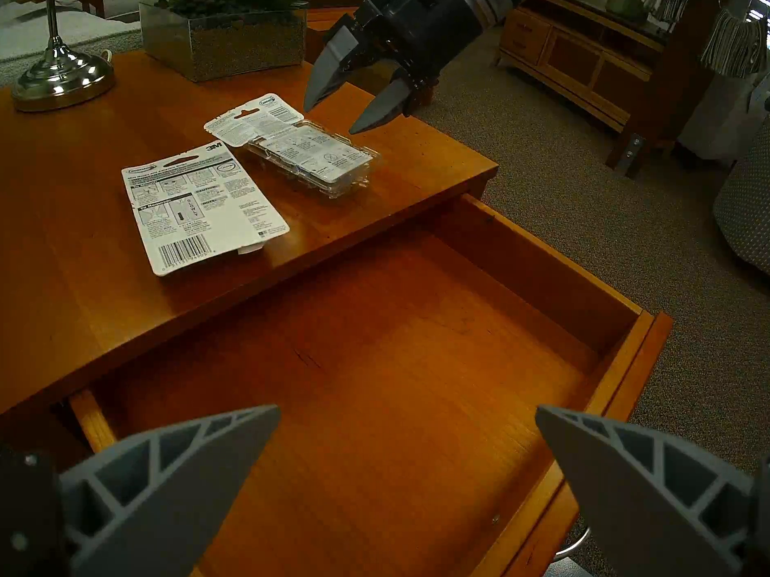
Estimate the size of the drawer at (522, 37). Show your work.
Real size ≈ 32.0 cm
Edges: (516, 56), (531, 16)
Size in the image = √((531 − 516)² + (56 − 16)²) = 43 px
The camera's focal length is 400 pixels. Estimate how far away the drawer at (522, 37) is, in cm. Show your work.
Depth = focal length × real size / size in the image = 400 × 32.0 / 43 = 297.7 cm
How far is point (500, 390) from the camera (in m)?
0.393
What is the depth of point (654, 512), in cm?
6.4
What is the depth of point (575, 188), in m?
1.903
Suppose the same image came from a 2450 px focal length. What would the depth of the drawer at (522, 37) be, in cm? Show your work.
Depth = focal length × real size / size in the image = 2450 × 32.0 / 43 = 1823.3 cm
